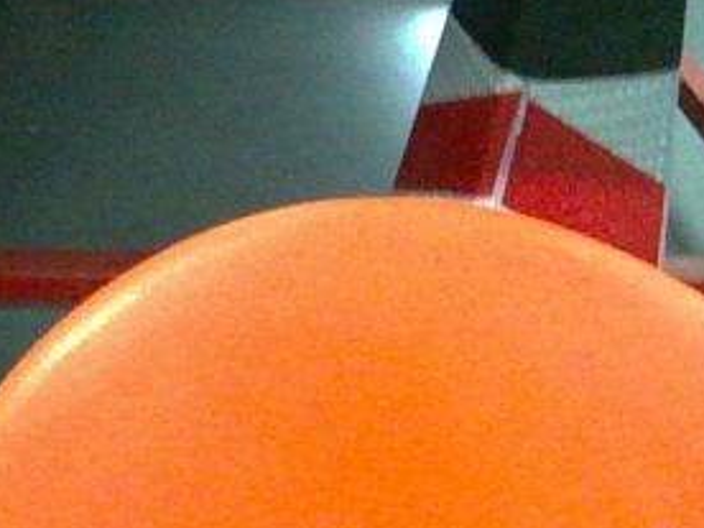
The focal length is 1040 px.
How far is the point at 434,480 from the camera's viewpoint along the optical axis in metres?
0.076

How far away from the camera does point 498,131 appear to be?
59.0 centimetres

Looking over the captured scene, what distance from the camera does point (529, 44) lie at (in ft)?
1.852

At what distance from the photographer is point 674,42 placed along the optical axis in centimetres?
57.5

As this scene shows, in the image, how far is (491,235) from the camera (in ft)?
0.273

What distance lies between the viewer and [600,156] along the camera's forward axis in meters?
0.598

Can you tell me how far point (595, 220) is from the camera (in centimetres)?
60.7
